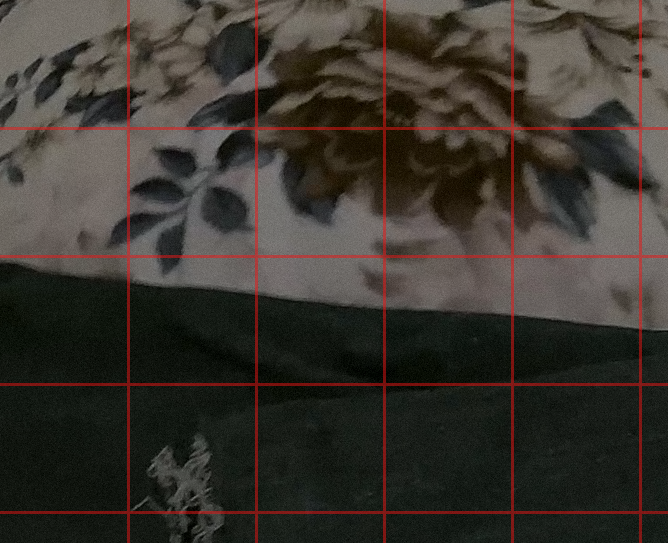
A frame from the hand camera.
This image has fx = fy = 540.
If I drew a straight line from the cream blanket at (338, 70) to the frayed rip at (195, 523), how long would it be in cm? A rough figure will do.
24 cm.
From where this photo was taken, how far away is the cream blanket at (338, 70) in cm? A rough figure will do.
29 cm.
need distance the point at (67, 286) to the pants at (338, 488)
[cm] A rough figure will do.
15 cm.
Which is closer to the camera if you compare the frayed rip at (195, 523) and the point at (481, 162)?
The frayed rip at (195, 523).
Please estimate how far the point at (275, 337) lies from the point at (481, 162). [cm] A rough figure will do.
13 cm.
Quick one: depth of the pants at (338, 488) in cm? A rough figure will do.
18 cm.
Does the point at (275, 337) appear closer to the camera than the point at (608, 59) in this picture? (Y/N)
Y.
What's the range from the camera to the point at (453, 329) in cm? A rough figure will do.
21 cm.
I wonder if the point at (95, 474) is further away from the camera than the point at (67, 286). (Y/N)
N.
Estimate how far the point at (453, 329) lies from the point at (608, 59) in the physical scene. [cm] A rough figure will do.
22 cm.
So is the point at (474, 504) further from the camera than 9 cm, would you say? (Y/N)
Y.
